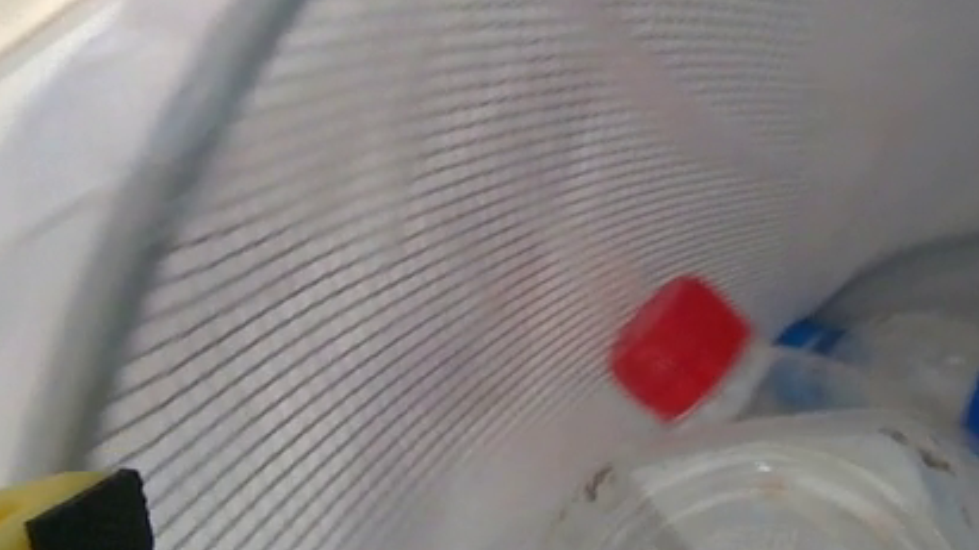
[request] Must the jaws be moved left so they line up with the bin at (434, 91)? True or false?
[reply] true
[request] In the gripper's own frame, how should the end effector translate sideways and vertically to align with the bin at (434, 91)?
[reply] 2.4 cm to the left, then 2.5 cm up
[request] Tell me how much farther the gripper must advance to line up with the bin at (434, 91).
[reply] ~5.4 cm
